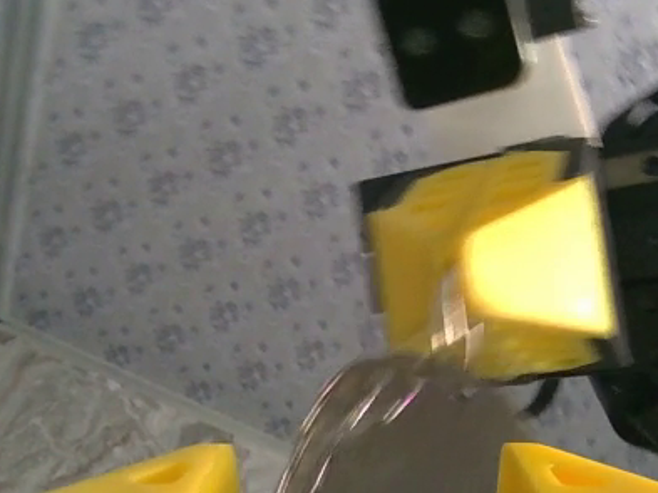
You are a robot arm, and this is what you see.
**Question:** Give me the range from the camera to point x=601, y=104. Answer in cm. Format: JSON
**Answer:** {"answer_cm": 61.7}

**Question:** Compute the depth of point x=41, y=183 in camera coordinates. Answer in cm. Format: JSON
**Answer:** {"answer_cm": 79.9}

**Question:** Can you tell me whether point x=327, y=52 or point x=178, y=198 is closer to the camera? Format: JSON
**Answer:** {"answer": "point x=327, y=52"}

**Question:** What distance separates point x=154, y=84 from the camera? Answer in cm. Format: JSON
**Answer:** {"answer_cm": 71.4}

**Question:** What is the Euclidean distance between point x=601, y=104 and point x=178, y=198? Answer in cm. Format: JSON
**Answer:** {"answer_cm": 46.8}

**Question:** From where this photo was taken, how far away is point x=57, y=252? Answer in cm. Format: JSON
**Answer:** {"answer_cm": 83.7}

